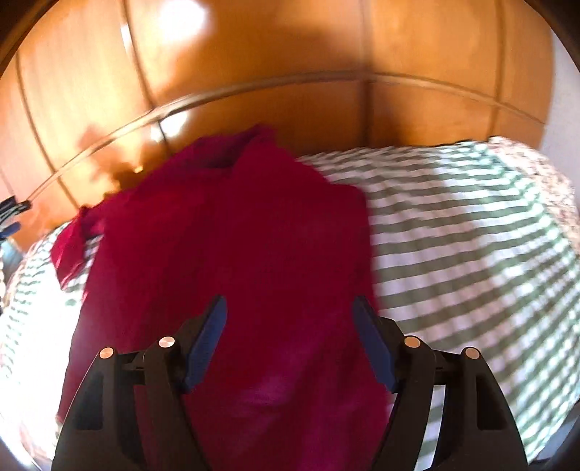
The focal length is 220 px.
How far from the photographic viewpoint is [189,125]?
0.348 meters

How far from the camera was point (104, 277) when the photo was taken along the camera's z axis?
223 millimetres

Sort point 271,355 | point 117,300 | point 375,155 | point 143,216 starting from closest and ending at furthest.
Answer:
point 271,355
point 117,300
point 143,216
point 375,155

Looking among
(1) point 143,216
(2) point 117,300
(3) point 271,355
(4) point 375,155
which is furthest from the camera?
(4) point 375,155

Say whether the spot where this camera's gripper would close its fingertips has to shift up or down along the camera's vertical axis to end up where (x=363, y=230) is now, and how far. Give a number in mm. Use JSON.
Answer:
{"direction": "up", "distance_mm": 48}

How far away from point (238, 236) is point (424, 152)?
37.4 centimetres

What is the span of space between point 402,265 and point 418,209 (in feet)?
0.317

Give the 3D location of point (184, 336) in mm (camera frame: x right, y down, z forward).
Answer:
(-44, 38, 78)

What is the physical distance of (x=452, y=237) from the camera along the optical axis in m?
0.226

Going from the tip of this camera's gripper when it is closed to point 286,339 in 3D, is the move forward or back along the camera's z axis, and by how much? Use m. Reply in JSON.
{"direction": "forward", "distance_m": 0.043}

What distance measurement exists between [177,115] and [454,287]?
494 millimetres

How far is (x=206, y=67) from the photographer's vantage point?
0.270 m

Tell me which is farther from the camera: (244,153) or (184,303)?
(244,153)

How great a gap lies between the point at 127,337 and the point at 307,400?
0.625 ft

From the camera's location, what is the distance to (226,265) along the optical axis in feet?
0.710

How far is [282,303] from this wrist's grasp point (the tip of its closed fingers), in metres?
0.066

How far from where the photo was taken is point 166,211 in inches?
11.15

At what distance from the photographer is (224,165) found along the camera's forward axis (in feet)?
1.196

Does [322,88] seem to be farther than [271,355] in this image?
Yes

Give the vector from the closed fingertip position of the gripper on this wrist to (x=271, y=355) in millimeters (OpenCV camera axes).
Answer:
(-18, 54, 35)

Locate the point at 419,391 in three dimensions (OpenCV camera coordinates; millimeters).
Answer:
(37, 43, 46)

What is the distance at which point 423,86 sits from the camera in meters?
0.306

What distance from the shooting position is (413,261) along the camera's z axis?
0.214m

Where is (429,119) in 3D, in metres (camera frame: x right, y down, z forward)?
(0.296, -0.264, 0.361)

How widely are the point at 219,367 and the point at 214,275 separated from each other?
9.0 cm

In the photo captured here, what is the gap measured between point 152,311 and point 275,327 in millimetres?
131

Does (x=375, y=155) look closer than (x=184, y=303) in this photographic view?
No
